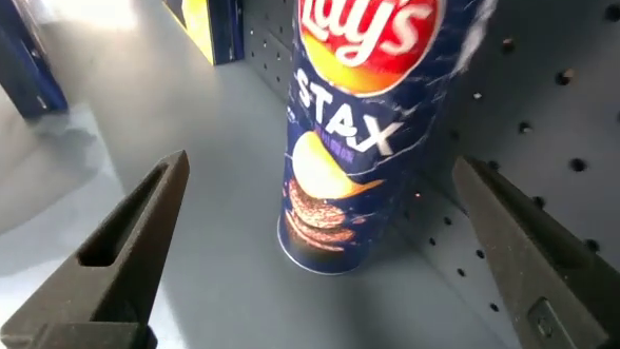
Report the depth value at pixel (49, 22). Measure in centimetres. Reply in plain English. 41.2 cm or so.
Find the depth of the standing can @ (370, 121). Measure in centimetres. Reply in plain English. Maybe 12.6 cm.
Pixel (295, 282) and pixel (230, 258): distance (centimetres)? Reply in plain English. ~4.7 cm
